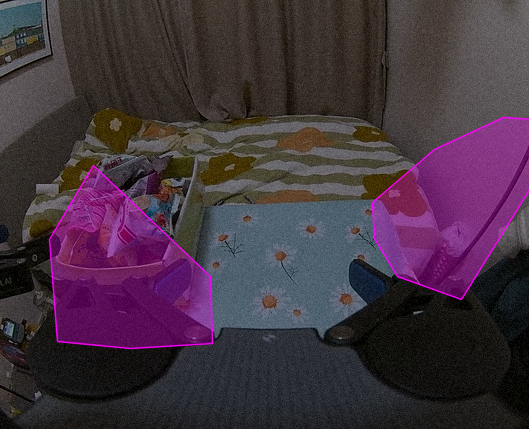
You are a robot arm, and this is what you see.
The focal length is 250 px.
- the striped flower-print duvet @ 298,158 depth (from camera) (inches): 42
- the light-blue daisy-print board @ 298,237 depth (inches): 20
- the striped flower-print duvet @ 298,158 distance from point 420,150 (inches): 26
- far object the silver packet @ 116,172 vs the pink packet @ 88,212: silver packet
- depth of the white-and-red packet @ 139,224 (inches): 13
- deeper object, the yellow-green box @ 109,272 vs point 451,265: point 451,265
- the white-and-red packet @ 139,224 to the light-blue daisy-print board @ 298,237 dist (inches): 12
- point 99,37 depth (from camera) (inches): 41
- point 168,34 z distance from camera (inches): 45
